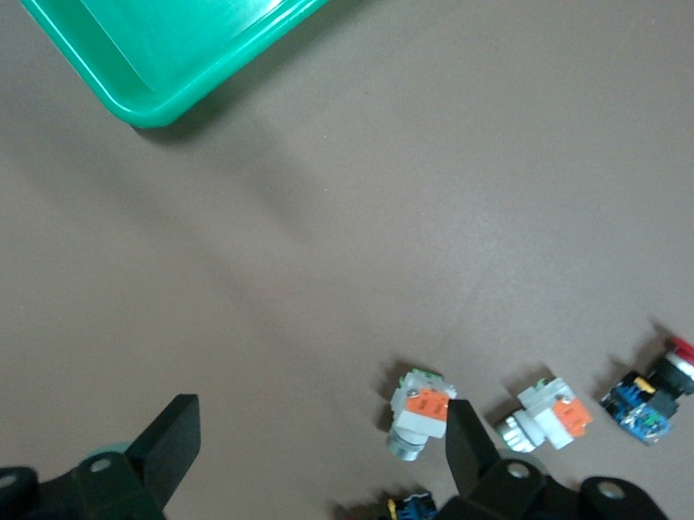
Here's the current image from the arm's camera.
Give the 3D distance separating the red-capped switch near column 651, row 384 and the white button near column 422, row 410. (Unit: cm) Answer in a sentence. I'd say 17.3cm.
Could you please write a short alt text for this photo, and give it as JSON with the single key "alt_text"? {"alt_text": "A view past black gripper fingers of a green plastic tray and several small switch-like parts on a plain greyish-brown surface."}
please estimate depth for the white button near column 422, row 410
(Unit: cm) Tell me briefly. Depth: 29.5cm.
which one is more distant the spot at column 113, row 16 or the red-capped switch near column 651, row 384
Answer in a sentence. The red-capped switch near column 651, row 384 is farther.
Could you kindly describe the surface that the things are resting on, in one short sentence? They are resting on a plain, smooth, greyish-brown surface.
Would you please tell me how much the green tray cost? I'm sorry, but I can't tell the tray's price from a photo.
